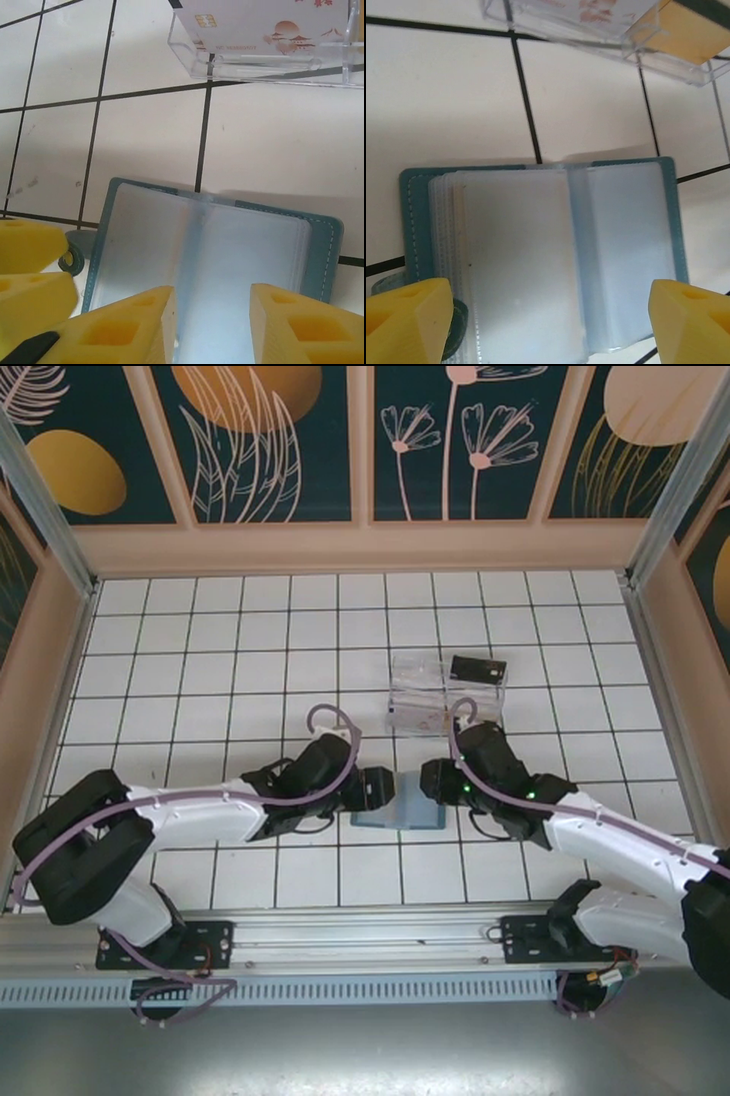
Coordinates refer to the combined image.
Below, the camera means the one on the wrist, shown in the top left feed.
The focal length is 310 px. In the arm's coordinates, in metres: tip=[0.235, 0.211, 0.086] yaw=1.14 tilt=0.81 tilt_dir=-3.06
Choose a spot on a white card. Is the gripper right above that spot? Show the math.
White card: at (261, 23)
Spot straight below the gripper: (269, 284)
Gap right in the picture ≈ 0.008 m (measured in the arm's xy plane; from this camera angle, the point appears left of the landing spot)
Gap up in the picture ≈ 0.131 m
Picture right, in the arm's axes = (cos(yaw), sin(yaw)) = (cos(1.14), sin(1.14)) = (0.418, 0.909)
Picture up, in the arm's axes = (-sin(yaw), cos(yaw)) = (-0.909, 0.418)
Move = gap right × picture right + gap up × picture up = 0.008 × (0.418, 0.909) + 0.131 × (-0.909, 0.418) = (-0.116, 0.062) m
Goal = tip + move = (0.235, 0.211) + (-0.116, 0.062) = (0.119, 0.273) m
Distance to move = √((-0.116)² + 0.062²) = 0.132 m
Lined up (within 0.02 m)? 0.132 ≥ 0.02, so no
